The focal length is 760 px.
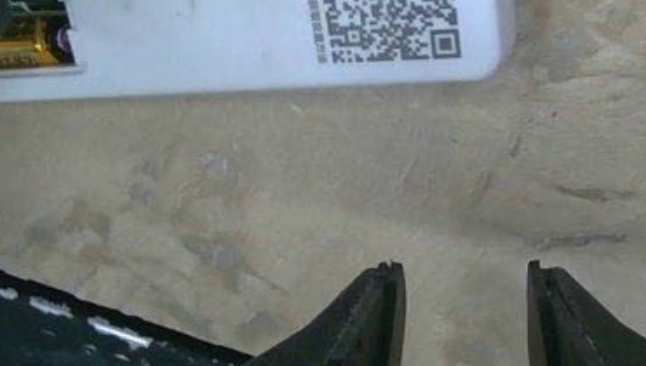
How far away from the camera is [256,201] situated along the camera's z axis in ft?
0.630

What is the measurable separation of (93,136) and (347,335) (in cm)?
11.9

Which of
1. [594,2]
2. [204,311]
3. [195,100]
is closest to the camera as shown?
[594,2]

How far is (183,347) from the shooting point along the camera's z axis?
8.68 inches

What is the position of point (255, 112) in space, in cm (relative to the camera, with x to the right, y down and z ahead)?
(-1.5, -1.7, 18.2)

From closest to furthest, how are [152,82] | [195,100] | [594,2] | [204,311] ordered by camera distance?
[594,2]
[152,82]
[195,100]
[204,311]

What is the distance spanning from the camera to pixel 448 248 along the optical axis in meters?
0.177

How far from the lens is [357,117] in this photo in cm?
17.2

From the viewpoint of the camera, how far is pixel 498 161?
0.163 m

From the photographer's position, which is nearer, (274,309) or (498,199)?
(498,199)

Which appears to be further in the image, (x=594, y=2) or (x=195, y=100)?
(x=195, y=100)

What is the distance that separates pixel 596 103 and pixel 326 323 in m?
0.076

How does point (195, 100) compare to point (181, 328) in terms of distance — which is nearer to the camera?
point (195, 100)

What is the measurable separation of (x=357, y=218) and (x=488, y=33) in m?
0.066

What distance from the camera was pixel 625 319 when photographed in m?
0.166

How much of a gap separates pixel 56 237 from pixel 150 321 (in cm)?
3.4

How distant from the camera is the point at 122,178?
20.5 cm

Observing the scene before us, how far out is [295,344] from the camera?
0.105 meters

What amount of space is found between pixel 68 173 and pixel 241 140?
0.052 meters

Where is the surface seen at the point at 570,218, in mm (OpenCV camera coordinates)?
(54, 8, 161)

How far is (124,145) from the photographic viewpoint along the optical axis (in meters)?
0.200

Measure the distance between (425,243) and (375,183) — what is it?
0.061ft

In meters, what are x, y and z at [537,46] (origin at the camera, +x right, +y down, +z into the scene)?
(0.044, -0.028, 0.149)
